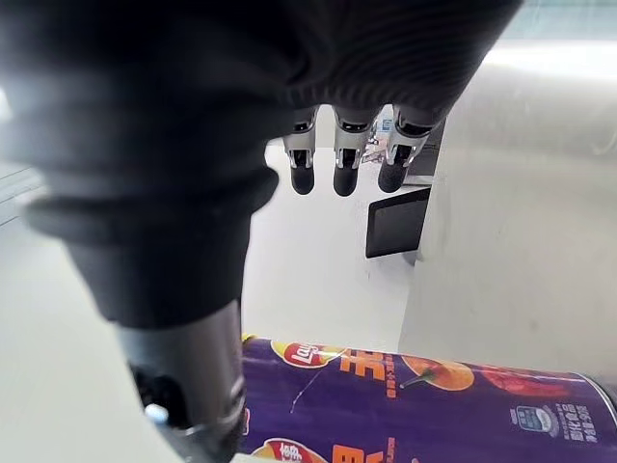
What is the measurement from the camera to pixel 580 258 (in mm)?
204

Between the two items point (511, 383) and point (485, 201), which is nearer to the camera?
point (511, 383)

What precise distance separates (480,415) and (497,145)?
0.299 m

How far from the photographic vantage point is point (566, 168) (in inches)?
8.80

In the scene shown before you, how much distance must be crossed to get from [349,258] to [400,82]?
3.449ft

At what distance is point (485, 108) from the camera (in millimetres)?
372

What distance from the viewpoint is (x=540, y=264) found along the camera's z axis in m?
0.245

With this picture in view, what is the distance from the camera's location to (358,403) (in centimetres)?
16.1

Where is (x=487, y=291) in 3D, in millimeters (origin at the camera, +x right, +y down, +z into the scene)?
(213, 56, 333)

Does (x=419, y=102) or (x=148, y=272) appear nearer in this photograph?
(x=148, y=272)

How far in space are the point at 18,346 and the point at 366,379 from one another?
1245 mm

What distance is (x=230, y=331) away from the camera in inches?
2.82

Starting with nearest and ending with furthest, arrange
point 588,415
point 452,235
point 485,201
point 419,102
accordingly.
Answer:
point 419,102 < point 588,415 < point 485,201 < point 452,235

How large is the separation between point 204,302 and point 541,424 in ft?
0.619

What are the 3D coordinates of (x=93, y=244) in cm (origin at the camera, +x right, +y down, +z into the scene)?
(-3.7, 0.0, 5.3)

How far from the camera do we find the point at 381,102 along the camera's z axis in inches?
3.07

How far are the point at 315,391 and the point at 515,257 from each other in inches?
9.42

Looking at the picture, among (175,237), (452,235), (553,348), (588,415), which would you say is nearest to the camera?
(175,237)

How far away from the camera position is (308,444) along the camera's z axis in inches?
6.26

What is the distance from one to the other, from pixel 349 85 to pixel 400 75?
12 millimetres

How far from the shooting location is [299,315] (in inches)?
39.60

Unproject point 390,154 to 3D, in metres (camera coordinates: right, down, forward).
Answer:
(0.050, -0.049, 0.161)

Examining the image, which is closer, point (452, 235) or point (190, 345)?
point (190, 345)
